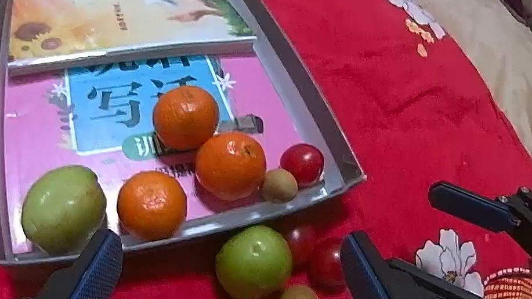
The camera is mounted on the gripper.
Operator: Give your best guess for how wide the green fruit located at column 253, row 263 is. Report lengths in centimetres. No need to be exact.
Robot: 4 cm
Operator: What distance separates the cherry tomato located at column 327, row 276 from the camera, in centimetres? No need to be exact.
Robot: 21 cm
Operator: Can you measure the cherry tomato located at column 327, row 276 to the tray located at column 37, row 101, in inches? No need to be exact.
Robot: 9 in
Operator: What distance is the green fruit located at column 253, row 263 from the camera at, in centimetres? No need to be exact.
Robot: 17 cm
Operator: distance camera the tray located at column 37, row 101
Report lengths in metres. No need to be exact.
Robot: 0.22 m
